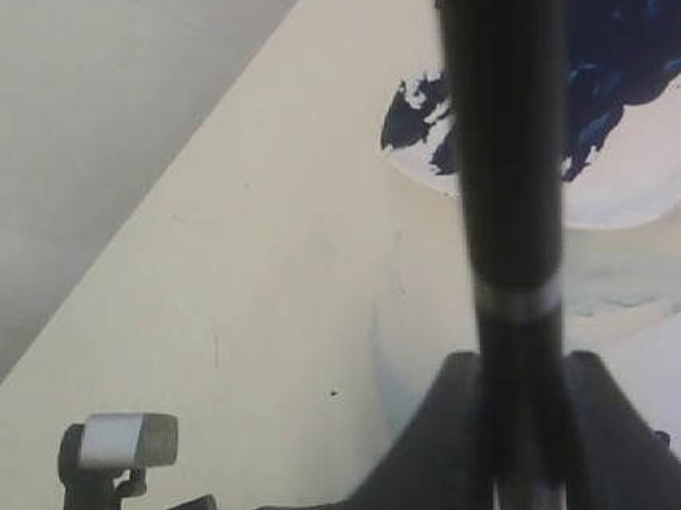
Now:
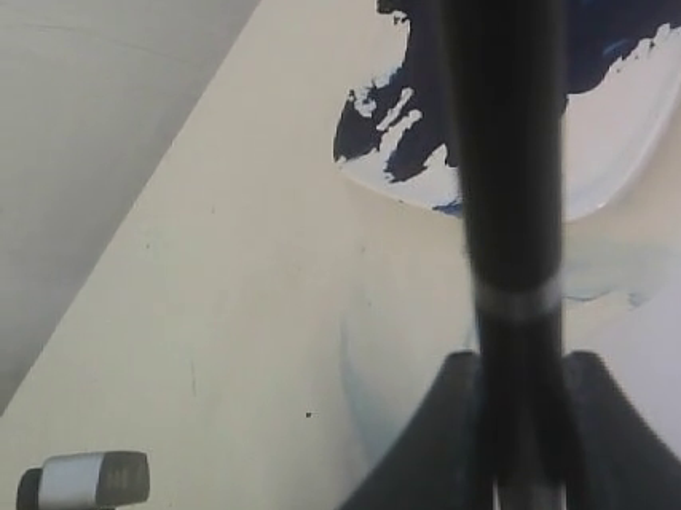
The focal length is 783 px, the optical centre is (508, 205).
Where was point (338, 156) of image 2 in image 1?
[385, 145]
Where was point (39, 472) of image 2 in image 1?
[81, 428]
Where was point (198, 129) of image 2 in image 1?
[237, 105]
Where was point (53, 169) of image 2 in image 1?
[87, 131]
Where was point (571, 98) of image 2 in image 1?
[627, 109]
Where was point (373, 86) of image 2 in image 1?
[425, 79]
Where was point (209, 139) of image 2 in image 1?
[248, 116]
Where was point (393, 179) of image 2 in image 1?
[438, 171]
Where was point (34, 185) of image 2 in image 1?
[67, 145]
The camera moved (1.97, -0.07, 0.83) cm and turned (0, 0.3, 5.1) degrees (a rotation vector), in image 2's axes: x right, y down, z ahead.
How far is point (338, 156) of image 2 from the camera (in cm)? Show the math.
Same point in image 1: (385, 145)
Lens distortion: small
Corrected for the turn = (385, 145) rotated by (0, -0.3, -5.1) degrees = (376, 156)
Disparity in x = 376 - 338 = 38 px
Pixels from centre = 376 - 508 = -132 px
Depth = (focal length * move right - pixels from centre * move ahead) / disparity = (783 * 1.97 - (-132) * 0.83) / 38 = (1542.51 - (-109.56)) / 38 = 1652.07 / 38 = 43.5 cm
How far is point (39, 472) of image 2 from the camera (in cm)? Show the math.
Same point in image 1: (81, 428)
Lens distortion: small
Corrected for the turn = (81, 428) rotated by (0, -0.3, -5.1) degrees = (97, 466)
Disparity in x = 97 - 39 = 58 px
Pixels from centre = 97 - 508 = -411 px
Depth = (focal length * move right - pixels from centre * move ahead) / disparity = (783 * 1.97 - (-411) * 0.83) / 58 = (1542.51 - (-341.13)) / 58 = 1883.64 / 58 = 32.5 cm
